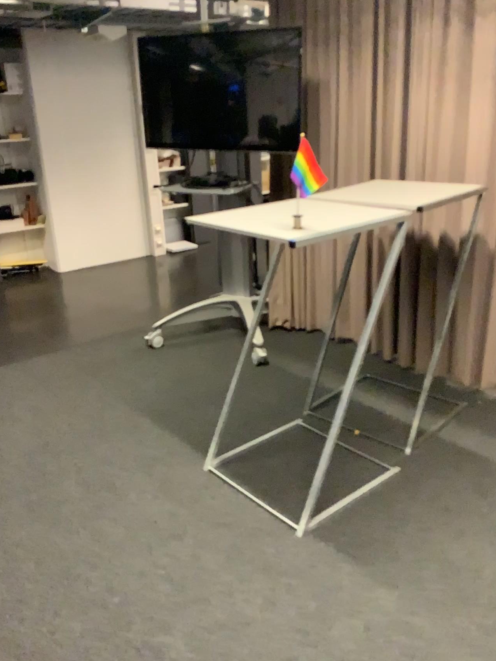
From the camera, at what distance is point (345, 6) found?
3.27 metres

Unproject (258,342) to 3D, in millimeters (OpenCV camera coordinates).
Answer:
(44, 48, 2601)

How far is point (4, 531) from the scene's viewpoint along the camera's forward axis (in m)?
2.35

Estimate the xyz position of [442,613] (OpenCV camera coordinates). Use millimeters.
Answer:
(587, 855, 1881)

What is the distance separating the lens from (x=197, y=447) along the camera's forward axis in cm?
290

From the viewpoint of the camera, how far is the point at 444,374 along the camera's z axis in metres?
3.27

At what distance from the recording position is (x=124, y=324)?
175 inches

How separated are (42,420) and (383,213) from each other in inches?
78.6

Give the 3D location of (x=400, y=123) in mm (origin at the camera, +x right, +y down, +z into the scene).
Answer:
(799, -1081, 3193)

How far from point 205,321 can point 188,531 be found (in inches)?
88.1

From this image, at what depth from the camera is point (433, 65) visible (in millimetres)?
2964

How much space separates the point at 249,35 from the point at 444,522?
8.96 ft

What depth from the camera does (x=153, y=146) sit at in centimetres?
380

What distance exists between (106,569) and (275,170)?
2.70 m

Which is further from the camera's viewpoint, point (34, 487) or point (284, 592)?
point (34, 487)

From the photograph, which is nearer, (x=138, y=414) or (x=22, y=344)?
(x=138, y=414)

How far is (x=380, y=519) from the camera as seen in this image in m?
2.30

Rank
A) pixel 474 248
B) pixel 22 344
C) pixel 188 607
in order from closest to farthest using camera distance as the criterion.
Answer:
pixel 188 607 < pixel 474 248 < pixel 22 344

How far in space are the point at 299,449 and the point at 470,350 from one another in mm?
1065

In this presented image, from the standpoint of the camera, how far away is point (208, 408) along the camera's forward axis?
10.6 ft

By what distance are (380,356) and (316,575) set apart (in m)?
1.78

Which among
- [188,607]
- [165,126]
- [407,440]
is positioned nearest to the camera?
[188,607]

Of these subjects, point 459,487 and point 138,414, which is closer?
point 459,487
